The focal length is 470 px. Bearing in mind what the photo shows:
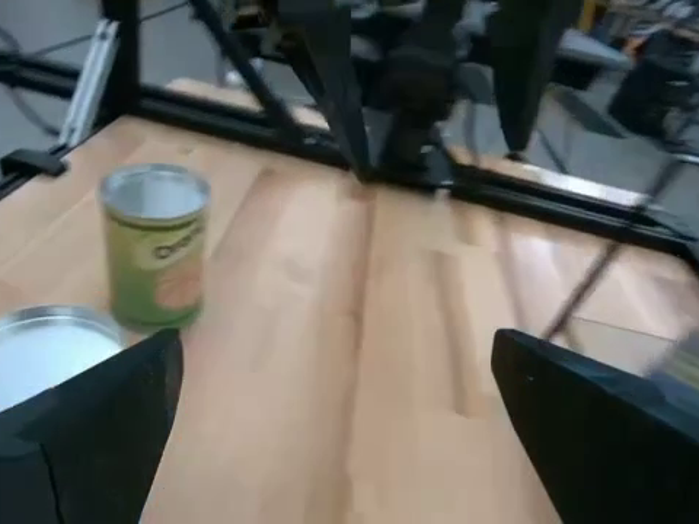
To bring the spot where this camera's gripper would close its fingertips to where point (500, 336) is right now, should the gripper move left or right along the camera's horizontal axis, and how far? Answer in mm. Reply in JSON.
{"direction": "right", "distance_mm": 35}

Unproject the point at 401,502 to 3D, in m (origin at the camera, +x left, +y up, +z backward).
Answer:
(-0.029, -0.137, -0.270)

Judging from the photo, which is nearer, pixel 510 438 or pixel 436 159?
pixel 510 438

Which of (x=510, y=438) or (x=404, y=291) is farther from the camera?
(x=404, y=291)

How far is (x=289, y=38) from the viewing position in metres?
0.20

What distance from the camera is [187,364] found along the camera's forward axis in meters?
0.30

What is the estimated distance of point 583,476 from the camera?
0.08 metres

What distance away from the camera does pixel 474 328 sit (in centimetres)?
41.0

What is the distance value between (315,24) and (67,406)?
168 mm

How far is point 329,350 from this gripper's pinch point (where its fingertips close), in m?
0.24

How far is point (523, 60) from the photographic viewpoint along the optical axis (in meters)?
0.23

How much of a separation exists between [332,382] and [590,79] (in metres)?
0.83

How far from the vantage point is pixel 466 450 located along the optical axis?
31.0 cm

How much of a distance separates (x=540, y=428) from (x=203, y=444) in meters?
0.22

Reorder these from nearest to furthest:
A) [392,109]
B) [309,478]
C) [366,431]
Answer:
1. [309,478]
2. [366,431]
3. [392,109]

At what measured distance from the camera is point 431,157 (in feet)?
1.98

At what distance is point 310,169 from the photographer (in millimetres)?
564

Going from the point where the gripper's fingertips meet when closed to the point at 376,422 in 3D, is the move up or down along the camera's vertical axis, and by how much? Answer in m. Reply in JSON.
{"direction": "down", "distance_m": 0.085}

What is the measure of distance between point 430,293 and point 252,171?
24.4 cm

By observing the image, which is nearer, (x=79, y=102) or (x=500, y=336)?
(x=500, y=336)

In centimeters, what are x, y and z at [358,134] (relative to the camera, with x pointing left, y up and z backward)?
(-0.4, 5.8, -21.6)

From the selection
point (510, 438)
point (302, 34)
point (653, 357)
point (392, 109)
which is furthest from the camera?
point (392, 109)

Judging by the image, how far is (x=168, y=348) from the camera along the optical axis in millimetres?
90

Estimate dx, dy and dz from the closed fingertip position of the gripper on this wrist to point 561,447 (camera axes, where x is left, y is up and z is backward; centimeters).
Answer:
(-3.9, -1.4, 2.1)

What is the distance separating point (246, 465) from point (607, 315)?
14.78 inches

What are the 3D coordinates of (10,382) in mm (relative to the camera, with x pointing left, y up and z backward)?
(129, -46, -167)

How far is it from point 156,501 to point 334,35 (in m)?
0.24
